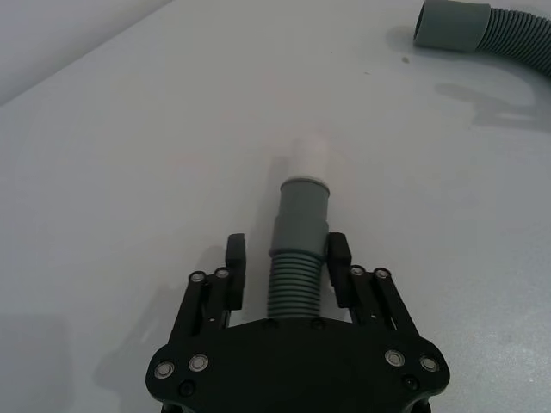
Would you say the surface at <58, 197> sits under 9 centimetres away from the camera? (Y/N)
N

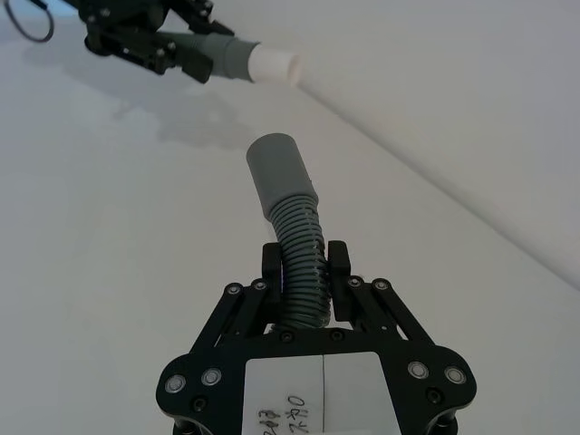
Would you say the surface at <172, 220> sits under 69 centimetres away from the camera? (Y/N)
Y

